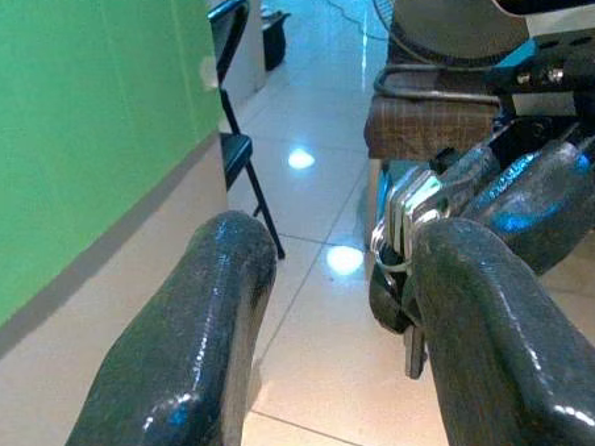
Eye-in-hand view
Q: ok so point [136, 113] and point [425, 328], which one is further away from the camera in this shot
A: point [136, 113]
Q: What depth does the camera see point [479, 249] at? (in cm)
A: 8.4
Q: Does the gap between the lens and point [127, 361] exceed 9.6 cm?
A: No
